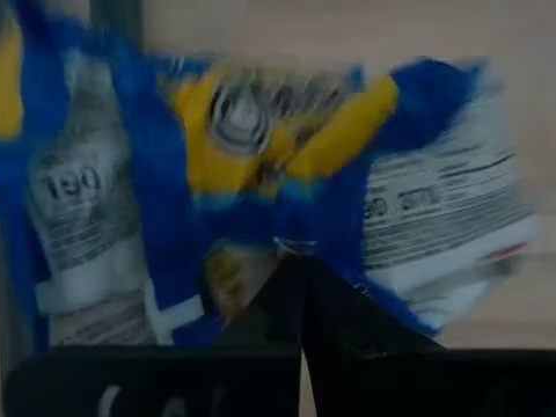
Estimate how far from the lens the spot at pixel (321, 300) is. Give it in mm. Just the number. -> 77
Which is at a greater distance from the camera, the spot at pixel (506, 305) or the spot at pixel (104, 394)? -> spot at pixel (506, 305)
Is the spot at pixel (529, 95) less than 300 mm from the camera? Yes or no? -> yes
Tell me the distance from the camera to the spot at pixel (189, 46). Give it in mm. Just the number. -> 193
